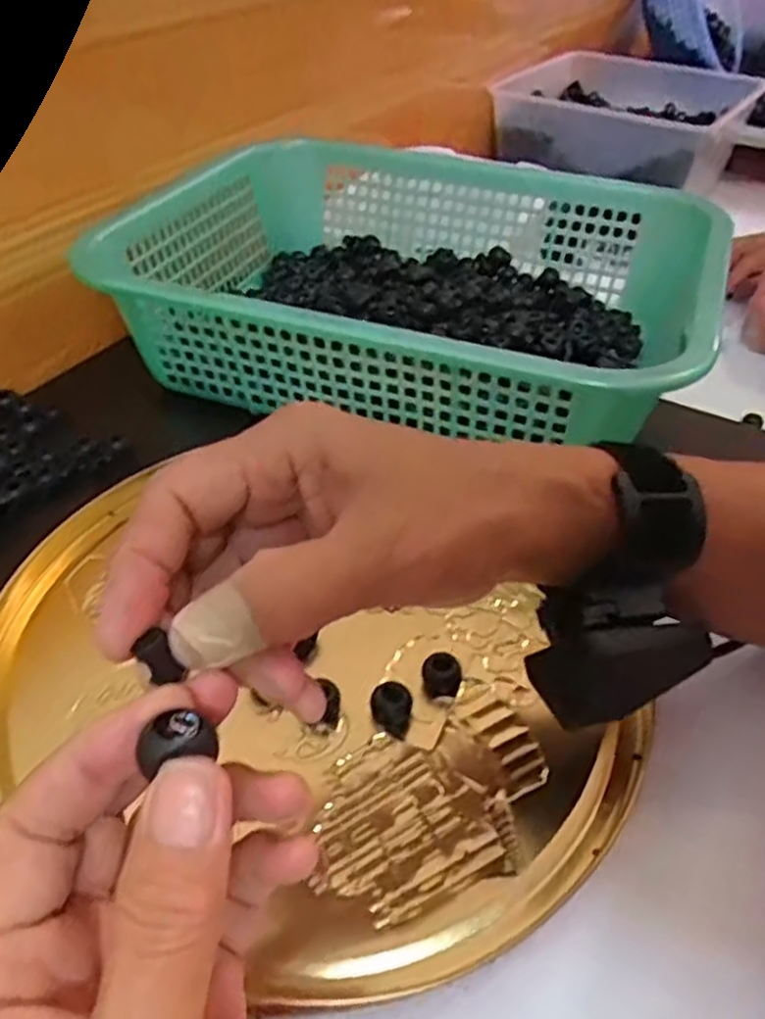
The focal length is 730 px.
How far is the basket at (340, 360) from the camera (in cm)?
51.8
